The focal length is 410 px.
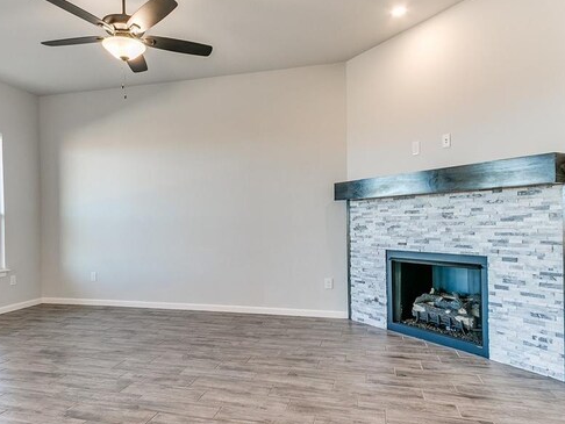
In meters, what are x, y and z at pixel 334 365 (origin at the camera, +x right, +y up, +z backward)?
(0.39, -1.18, -3.16)

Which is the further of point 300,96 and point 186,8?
point 300,96

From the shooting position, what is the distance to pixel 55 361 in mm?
3140

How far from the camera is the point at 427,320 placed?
4044 mm

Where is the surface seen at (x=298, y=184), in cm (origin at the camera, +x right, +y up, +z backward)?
(17, 33, -482)

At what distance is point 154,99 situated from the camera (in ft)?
17.0

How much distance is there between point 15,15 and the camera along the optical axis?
3.27 m

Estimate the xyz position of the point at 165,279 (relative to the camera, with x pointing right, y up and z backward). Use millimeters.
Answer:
(-1508, -868, -5128)

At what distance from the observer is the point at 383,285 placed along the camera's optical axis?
4.25 meters

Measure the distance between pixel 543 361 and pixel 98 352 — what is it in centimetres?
342

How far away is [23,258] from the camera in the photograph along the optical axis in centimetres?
520

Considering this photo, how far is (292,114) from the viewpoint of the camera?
484 centimetres

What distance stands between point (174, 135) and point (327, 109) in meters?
1.92

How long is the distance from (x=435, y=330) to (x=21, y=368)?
350cm

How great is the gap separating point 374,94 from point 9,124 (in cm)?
453

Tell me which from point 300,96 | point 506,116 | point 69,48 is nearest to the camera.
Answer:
point 506,116

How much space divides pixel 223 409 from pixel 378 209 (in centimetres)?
260

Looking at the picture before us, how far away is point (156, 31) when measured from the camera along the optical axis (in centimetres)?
370

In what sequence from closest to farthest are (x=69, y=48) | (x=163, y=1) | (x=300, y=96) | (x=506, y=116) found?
(x=163, y=1) < (x=506, y=116) < (x=69, y=48) < (x=300, y=96)

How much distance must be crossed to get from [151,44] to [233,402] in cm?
252

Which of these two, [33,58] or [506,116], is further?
[33,58]

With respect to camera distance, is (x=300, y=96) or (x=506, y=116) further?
(x=300, y=96)

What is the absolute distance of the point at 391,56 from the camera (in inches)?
164
